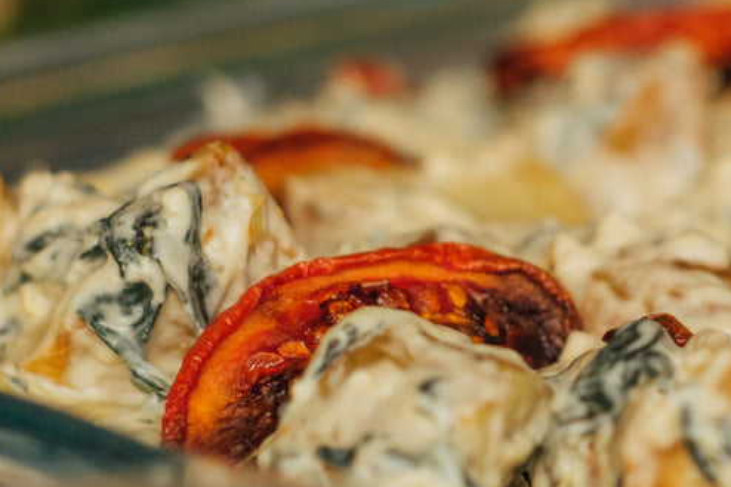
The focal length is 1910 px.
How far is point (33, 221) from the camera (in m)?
0.236
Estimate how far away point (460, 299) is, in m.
0.220
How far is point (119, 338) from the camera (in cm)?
21.9
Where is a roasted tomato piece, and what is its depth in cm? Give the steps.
Pixel: (329, 293)
Edges: (169, 391), (551, 276)
Size in the image = √((551 - 169)² + (391 - 276)²) = 399 px
Real size ≈ 4.5 cm
Depth = focal length · real size / size in the image = 1910 · 4.5 / 399 = 21.5 cm
